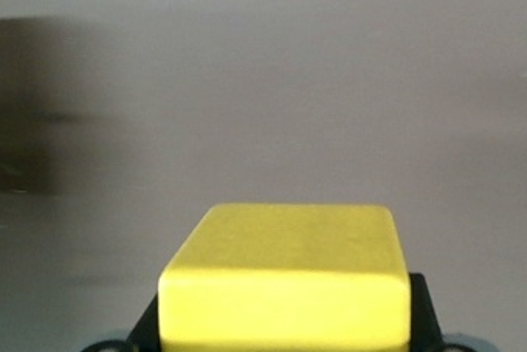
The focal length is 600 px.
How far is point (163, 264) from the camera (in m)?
0.583
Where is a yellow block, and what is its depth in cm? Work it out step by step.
Pixel: (282, 298)
Opposite edges: (160, 331), (408, 331)
Size in the image = 408 − 160 = 248 px
Physical size ≈ 4.9 cm
Distance from the camera = focal length × physical size ÷ size in the image = 600 × 4.9 ÷ 248 = 11.9 cm
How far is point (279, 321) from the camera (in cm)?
11.9
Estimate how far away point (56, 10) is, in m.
0.542
